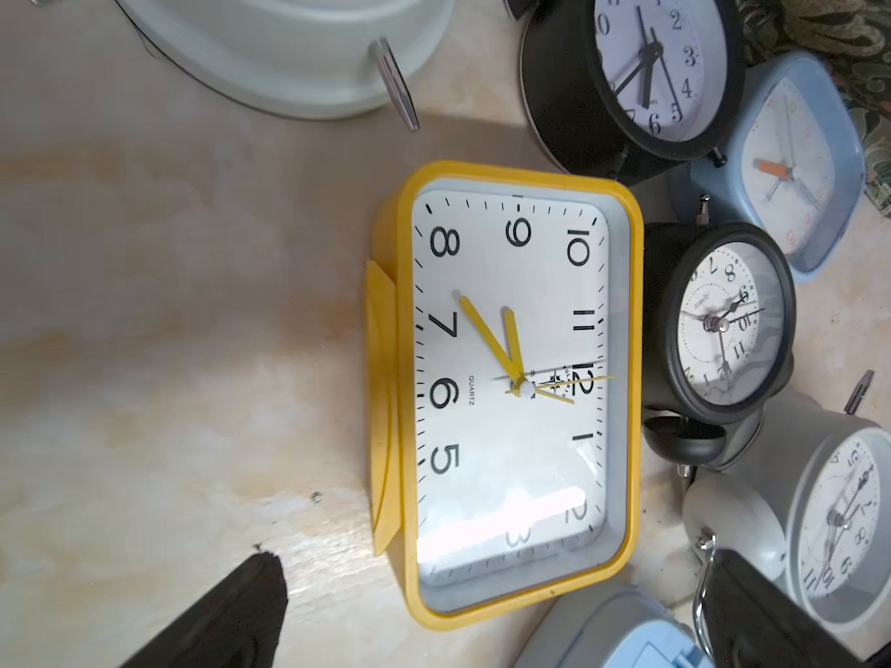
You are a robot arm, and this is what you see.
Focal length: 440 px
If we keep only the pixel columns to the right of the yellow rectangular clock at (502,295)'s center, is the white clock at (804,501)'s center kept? yes
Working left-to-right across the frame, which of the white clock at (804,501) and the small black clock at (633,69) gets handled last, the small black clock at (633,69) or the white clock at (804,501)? the white clock
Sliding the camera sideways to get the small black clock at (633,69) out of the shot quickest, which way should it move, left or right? left
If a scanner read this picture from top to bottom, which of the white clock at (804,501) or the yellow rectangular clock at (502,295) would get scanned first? the yellow rectangular clock
